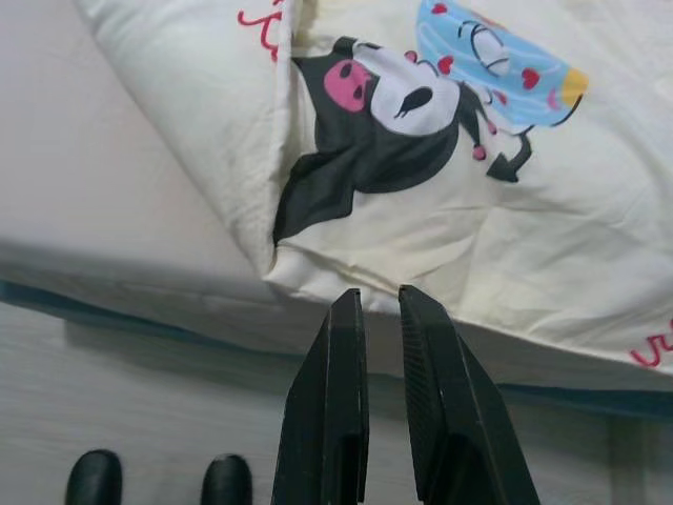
What's the camera depth reading for point x=519, y=268?
(A) 0.144 meters (B) 0.288 meters
(B) 0.288 meters
Tell me the distance between the camera and point x=187, y=190.
(A) 0.344 meters (B) 0.201 meters
(A) 0.344 meters
Range to point x=391, y=77?
(A) 0.313 meters (B) 0.189 meters (C) 0.519 meters (D) 0.114 meters
(A) 0.313 meters
What distance separates point x=280, y=63 from the camera?
(A) 0.078 meters (B) 0.122 meters (C) 0.191 meters (D) 0.299 meters
(D) 0.299 meters
Which is farther away in this picture, point x=361, y=149 or point x=48, y=125?
(A) point x=48, y=125 (B) point x=361, y=149
(A) point x=48, y=125
I need the actual distance from point x=361, y=149 to point x=411, y=248, not the on-screen one.
(A) 0.076 meters (B) 0.160 meters
(A) 0.076 meters
I'd like the distance from the camera to point x=411, y=248.
(A) 0.186 meters (B) 0.287 meters
(B) 0.287 meters
What's the as-the-crow-flies distance from point x=519, y=268 to point x=48, y=125?
(A) 0.752 meters (B) 0.391 meters
(B) 0.391 meters
